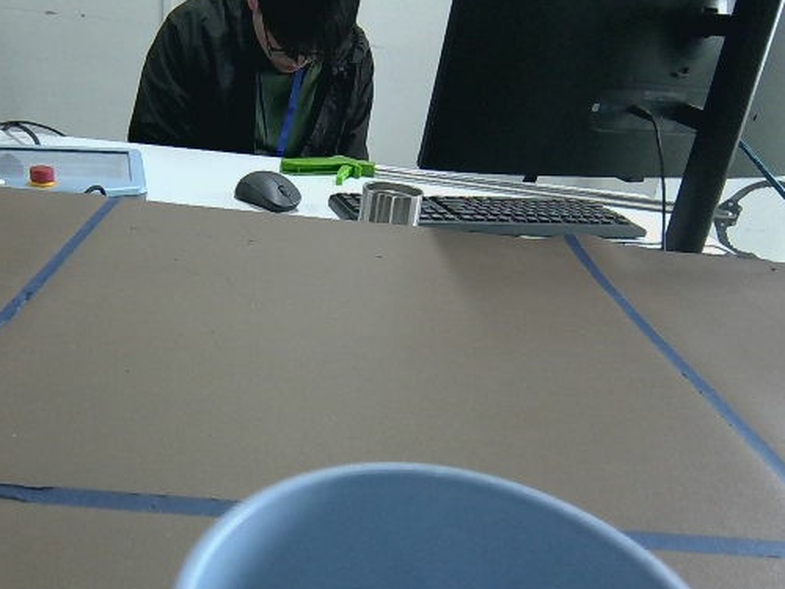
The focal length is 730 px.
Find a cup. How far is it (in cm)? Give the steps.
Location: (387, 203)
Opposite edges: (361, 200), (419, 205)
Size in pixels = √((419 − 361)² + (205 − 200)²) = 58 px
True size ≈ 5.4 cm
Depth = focal length × true size / size in pixels = 730 × 5.4 / 58 = 68.0 cm
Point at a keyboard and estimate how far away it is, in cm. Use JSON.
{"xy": [512, 215], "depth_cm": 103.0}
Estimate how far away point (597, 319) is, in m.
0.498
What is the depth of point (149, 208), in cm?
61.5
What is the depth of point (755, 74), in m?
0.668
